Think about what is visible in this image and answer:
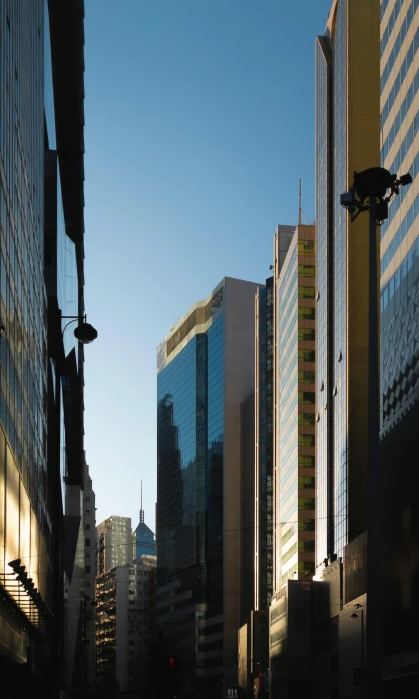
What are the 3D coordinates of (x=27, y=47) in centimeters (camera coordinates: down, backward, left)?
(-1362, -5343, 821)

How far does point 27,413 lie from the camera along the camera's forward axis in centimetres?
5429

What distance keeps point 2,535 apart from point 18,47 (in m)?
20.3

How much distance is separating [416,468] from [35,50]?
35.8m

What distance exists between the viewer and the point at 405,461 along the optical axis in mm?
79953

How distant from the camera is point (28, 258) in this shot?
178 ft

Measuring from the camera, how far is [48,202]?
79.8 metres

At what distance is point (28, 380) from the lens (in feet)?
181

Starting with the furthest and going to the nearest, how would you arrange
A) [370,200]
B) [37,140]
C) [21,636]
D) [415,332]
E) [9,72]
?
[415,332]
[37,140]
[21,636]
[9,72]
[370,200]

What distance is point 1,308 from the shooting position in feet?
127

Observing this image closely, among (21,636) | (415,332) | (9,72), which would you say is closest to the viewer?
(9,72)

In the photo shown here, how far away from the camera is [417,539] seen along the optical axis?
7666cm

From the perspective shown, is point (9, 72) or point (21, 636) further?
point (21, 636)

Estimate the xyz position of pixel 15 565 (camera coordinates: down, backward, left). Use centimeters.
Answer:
(738, -4026, 662)

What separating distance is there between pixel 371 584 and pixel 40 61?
43.1 m

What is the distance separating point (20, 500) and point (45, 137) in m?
35.0

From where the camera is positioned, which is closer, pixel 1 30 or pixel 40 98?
pixel 1 30

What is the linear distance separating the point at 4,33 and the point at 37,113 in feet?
71.5

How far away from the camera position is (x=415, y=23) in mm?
79381

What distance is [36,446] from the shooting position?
62.8m

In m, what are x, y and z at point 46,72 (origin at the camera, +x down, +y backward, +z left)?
(-17.88, -76.45, 10.52)

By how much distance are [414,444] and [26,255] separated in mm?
34494

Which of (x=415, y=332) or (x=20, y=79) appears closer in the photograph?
(x=20, y=79)
